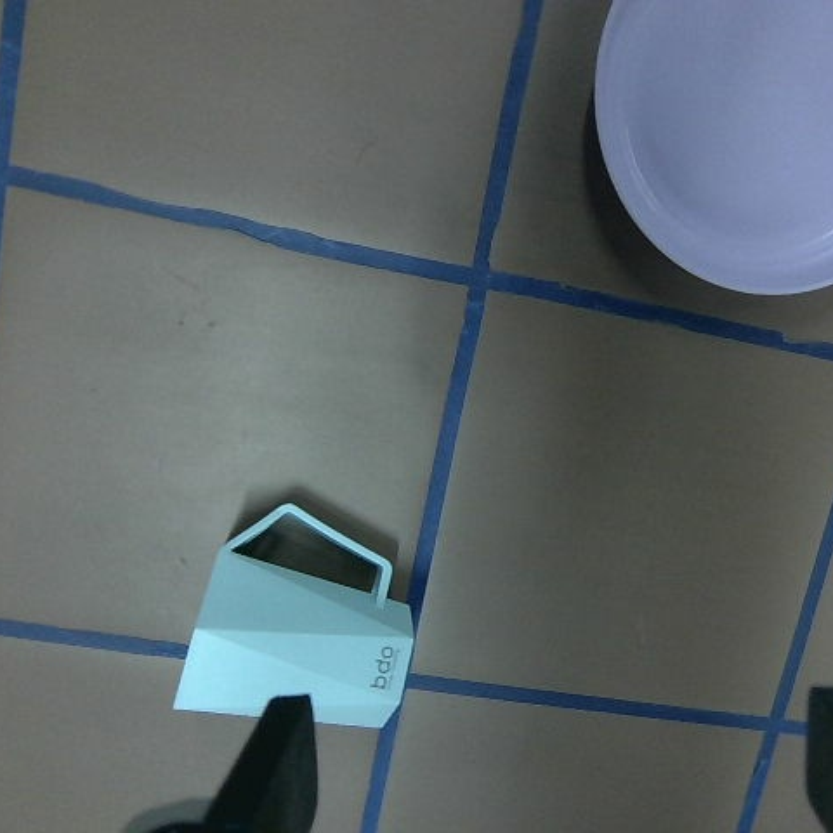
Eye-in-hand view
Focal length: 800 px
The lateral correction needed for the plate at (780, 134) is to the right.
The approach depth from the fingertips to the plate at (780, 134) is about 293 millimetres.
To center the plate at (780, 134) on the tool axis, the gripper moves 138 millimetres right and 178 millimetres up.
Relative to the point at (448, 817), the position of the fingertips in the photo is higher.
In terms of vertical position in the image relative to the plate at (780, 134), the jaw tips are further down.
